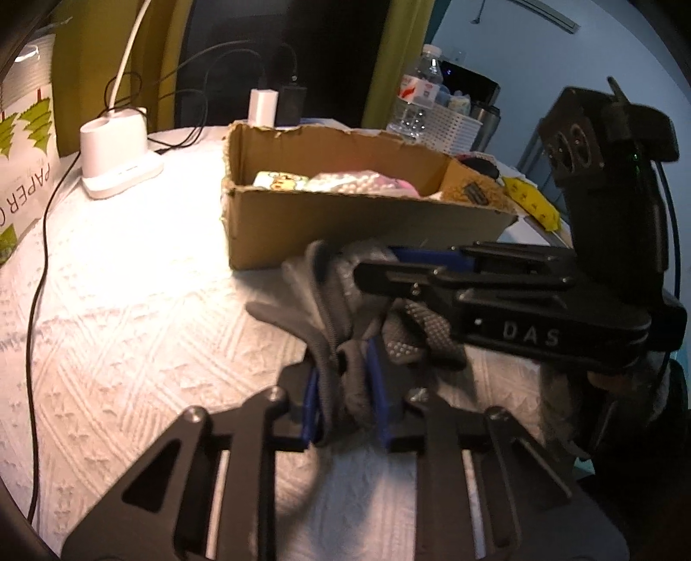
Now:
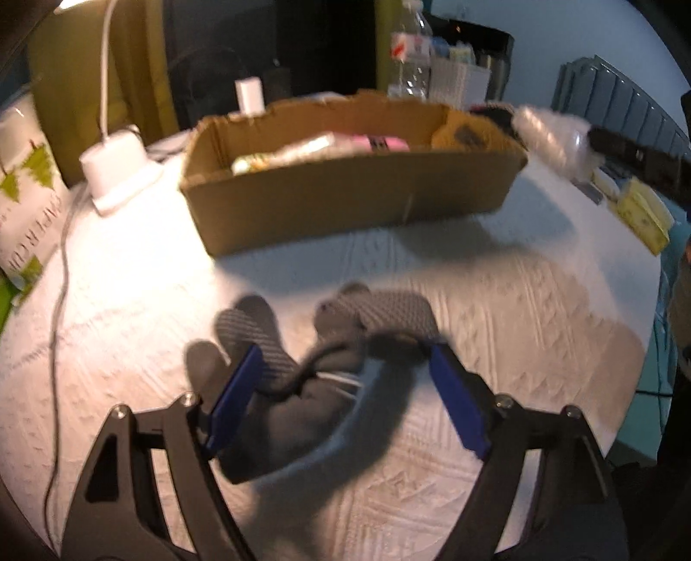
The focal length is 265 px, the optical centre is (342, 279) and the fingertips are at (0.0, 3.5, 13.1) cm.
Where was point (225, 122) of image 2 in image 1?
[252, 129]
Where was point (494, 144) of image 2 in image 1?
[495, 203]
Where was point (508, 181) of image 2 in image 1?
[498, 235]
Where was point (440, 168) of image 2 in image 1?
[455, 219]
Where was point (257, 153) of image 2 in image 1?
[274, 168]
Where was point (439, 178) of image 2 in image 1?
[451, 226]
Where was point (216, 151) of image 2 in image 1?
[237, 157]
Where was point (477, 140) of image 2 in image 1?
[482, 197]
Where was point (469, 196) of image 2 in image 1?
[469, 246]
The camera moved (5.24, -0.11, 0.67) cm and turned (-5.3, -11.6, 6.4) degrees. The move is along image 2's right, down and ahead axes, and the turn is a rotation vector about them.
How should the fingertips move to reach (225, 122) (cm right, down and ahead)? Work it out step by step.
Match in image 1: (252, 129)
Lens distortion: too large to triangulate
Estimated depth ≈ 19.5 cm
Right of the camera ≈ -10.8 cm
Down from the camera ≈ -14.4 cm
From the fingertips = (right, down, depth) - fingertips = (-10.8, -14.4, 19.5) - (0.0, 3.5, 13.1) = (-10.8, -17.9, 6.4) cm
If I closed now, would that point be between the fingertips? no
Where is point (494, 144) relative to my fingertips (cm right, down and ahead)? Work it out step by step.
Match in image 1: (495, 203)
Lens distortion: too large to triangulate
Estimated depth ≈ 20.0 cm
Right of the camera ≈ 14.6 cm
Down from the camera ≈ -13.0 cm
From the fingertips = (right, down, depth) - fingertips = (14.6, -13.0, 20.0) - (0.0, 3.5, 13.1) = (14.6, -16.5, 6.9) cm
If I closed now, would that point be between the fingertips? no
